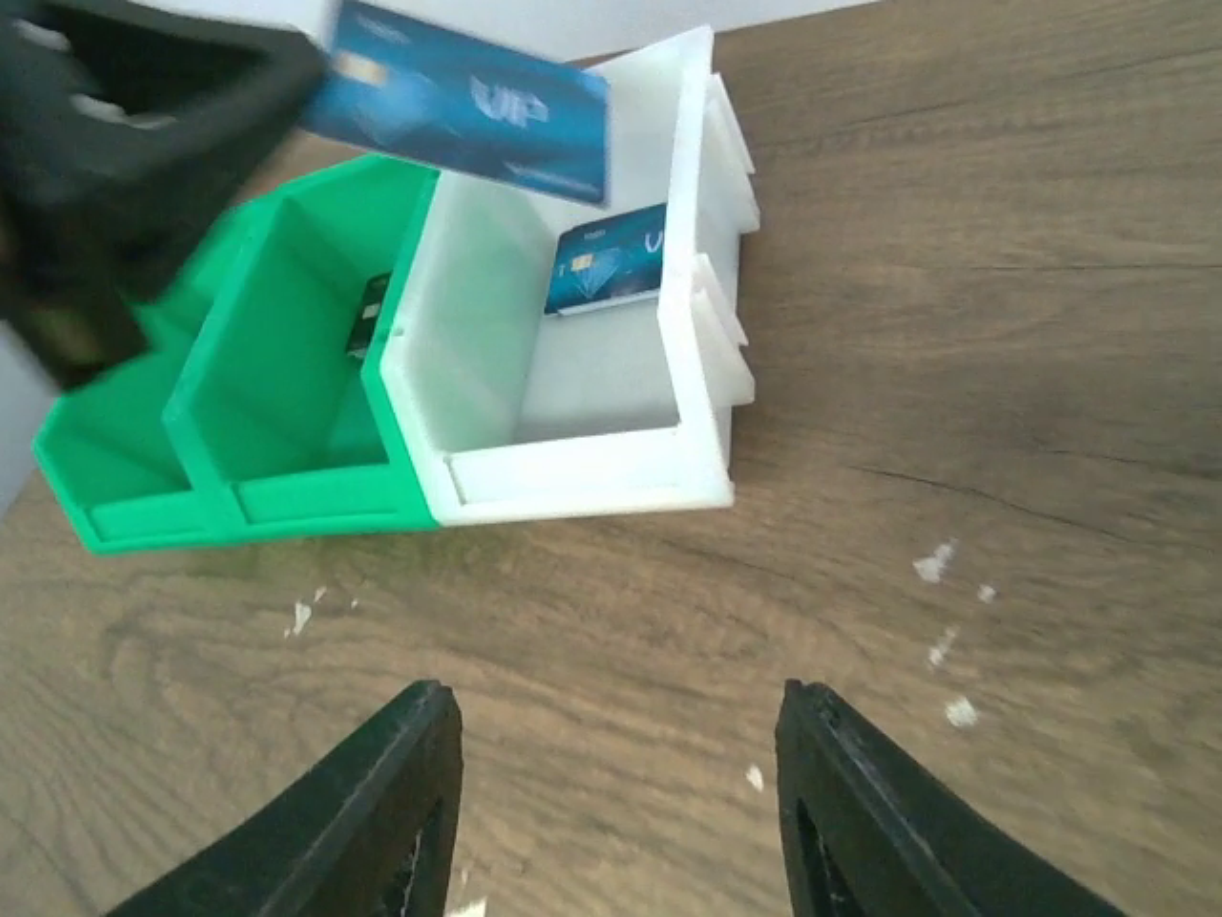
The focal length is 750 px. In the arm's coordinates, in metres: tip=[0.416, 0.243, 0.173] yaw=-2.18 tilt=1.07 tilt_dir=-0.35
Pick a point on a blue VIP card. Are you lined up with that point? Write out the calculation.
Blue VIP card: at (417, 90)
Spot straight below the gripper: (848, 845)
Gap right in the image ≈ -0.060 m
Gap up in the image ≈ 0.177 m
Image right, in the arm's axes = (cos(yaw), sin(yaw)) = (cos(-2.18), sin(-2.18)) = (-0.572, -0.820)
Image up, in the arm's axes = (-sin(yaw), cos(yaw)) = (0.820, -0.572)
Move = gap right × image right + gap up × image up = -0.060 × (-0.572, -0.820) + 0.177 × (0.820, -0.572) = (0.179, -0.052) m
New position = tip + move = (0.416, 0.243) + (0.179, -0.052) = (0.595, 0.191) m
Distance to move = √(0.179² + (-0.052)²) = 0.186 m
Lined up (within 0.02 m)? 0.186 ≥ 0.02, so no
